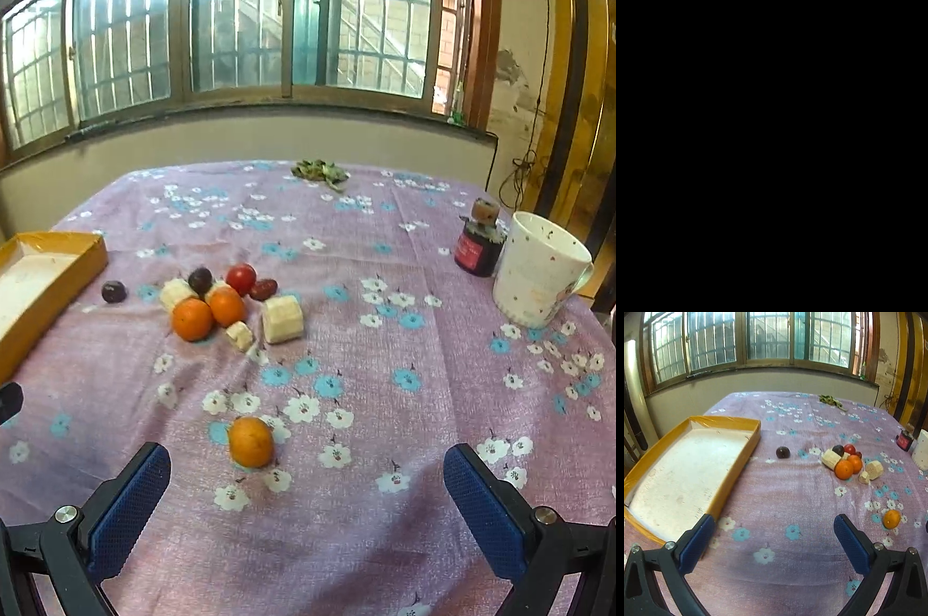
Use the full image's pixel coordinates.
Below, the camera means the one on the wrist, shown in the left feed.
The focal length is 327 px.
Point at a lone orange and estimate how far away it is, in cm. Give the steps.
Pixel: (251, 441)
Endpoints: (228, 445), (274, 440)
Apparent size = √((274 − 228)² + (445 − 440)²) = 46 px
Actual size ≈ 2.8 cm
Distance from the camera = focal length × actual size ÷ apparent size = 327 × 2.8 ÷ 46 = 19.9 cm
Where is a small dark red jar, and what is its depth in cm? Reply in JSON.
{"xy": [480, 248], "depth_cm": 33.8}
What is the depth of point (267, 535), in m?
0.168
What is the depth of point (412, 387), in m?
0.246
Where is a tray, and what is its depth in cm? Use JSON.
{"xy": [64, 293], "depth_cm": 29.5}
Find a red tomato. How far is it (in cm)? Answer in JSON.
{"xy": [241, 278], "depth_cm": 29.9}
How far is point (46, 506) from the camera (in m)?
0.158
